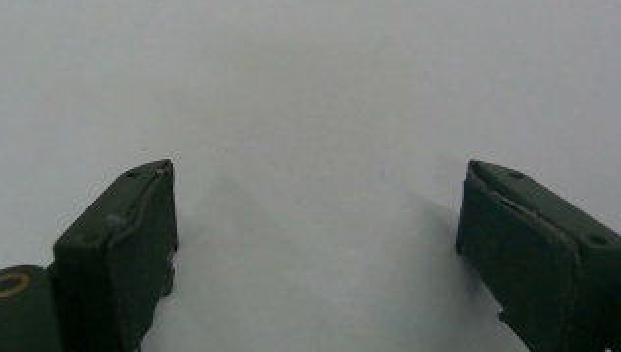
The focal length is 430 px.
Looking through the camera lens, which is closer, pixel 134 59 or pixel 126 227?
pixel 126 227

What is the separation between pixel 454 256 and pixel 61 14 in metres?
0.17

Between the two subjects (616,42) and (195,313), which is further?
(616,42)

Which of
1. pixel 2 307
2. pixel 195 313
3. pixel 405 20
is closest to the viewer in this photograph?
pixel 2 307

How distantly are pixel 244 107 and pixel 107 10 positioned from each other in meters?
0.07

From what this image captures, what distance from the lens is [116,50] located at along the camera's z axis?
15.1 centimetres

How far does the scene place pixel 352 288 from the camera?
134 mm

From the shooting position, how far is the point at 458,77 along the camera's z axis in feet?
0.55

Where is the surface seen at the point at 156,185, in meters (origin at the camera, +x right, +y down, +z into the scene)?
(-0.033, 0.002, 0.089)

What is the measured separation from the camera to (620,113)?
0.537 ft

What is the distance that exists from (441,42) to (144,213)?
0.14 m

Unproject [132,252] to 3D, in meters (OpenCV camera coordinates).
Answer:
(-0.032, 0.014, 0.075)

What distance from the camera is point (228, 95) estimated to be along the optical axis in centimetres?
15.2

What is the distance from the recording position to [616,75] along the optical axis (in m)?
0.17

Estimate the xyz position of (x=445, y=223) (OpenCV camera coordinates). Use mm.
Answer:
(44, 15, 145)

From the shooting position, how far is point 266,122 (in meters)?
0.15

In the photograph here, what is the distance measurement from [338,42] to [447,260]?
8.9cm

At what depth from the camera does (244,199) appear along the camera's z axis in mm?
140

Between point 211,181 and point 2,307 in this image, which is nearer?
point 2,307

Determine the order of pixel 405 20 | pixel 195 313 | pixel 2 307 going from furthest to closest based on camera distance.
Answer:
pixel 405 20 → pixel 195 313 → pixel 2 307

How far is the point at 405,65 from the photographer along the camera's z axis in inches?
6.44

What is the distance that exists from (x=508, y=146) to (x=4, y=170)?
0.17 meters

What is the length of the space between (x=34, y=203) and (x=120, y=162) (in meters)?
0.03
